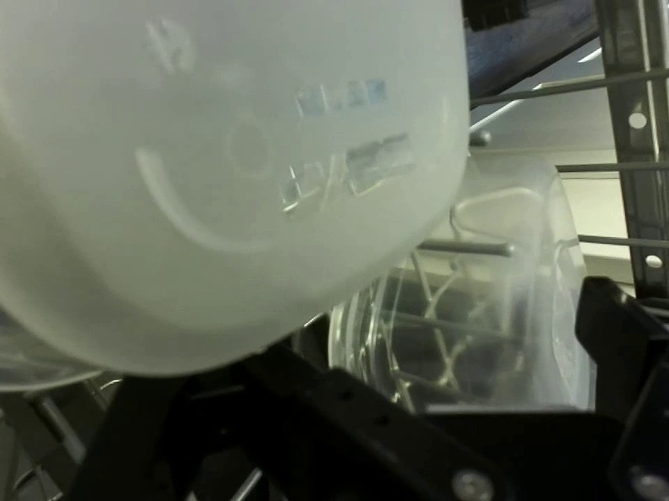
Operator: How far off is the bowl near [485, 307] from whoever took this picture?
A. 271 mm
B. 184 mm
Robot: B
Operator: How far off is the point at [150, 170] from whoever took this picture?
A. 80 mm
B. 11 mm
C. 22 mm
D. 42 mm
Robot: A
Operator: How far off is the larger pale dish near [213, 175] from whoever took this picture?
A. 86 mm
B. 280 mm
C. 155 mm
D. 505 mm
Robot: A
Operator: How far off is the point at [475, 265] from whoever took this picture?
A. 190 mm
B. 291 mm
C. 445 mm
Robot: A
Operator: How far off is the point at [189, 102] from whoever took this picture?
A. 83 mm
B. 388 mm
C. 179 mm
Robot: A
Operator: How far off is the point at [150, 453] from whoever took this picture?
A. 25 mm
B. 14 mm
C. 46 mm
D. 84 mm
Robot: D
